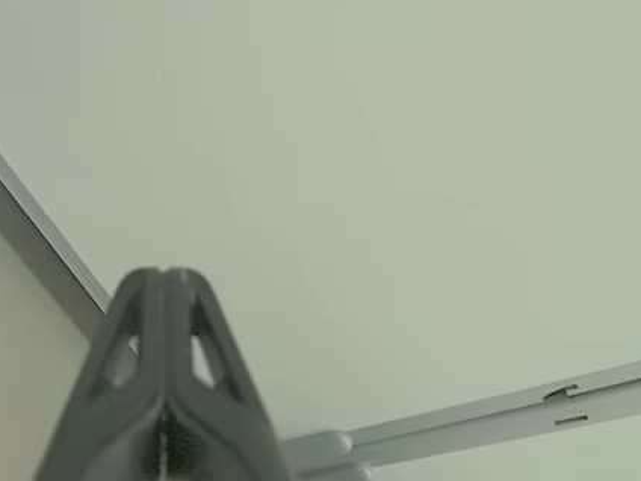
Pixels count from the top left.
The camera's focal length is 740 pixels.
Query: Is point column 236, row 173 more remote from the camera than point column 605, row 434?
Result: No.
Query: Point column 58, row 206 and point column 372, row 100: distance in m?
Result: Approx. 0.321 meters.
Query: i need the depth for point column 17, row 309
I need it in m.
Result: Approx. 0.740 meters.
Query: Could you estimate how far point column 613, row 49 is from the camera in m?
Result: Approx. 0.645 meters.
